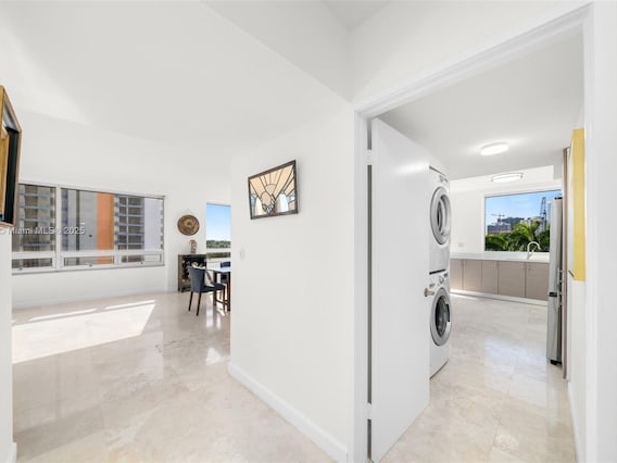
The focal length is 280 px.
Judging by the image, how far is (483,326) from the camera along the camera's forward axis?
3.99 meters

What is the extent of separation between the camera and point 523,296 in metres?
5.30

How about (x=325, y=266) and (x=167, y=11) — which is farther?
(x=325, y=266)

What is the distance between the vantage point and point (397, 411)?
1758 mm

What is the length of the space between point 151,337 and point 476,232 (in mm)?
6344

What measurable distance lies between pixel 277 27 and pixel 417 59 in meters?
0.63

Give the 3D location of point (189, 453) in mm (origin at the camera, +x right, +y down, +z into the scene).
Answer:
(-699, 1295, 1574)

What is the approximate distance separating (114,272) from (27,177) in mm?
2136

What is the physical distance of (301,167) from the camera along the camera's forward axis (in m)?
1.86

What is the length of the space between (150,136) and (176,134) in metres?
0.21

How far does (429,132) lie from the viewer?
2.25 m

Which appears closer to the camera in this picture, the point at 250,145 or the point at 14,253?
the point at 250,145

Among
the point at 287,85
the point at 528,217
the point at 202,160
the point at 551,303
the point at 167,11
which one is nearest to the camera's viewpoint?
the point at 167,11

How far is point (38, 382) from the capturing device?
2243 mm

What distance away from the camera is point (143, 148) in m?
3.39

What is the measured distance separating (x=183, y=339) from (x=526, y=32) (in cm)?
376

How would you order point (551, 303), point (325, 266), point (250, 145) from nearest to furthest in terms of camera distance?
point (325, 266) < point (250, 145) < point (551, 303)

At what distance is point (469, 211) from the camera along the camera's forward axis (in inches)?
246

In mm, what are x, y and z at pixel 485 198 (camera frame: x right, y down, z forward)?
(3719, -706, 6096)

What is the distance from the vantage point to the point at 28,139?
9.52 feet

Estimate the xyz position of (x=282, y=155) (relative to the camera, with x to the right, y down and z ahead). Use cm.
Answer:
(-19, -55, 199)

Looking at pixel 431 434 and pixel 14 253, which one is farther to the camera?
pixel 14 253

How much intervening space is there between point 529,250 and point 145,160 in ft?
22.5
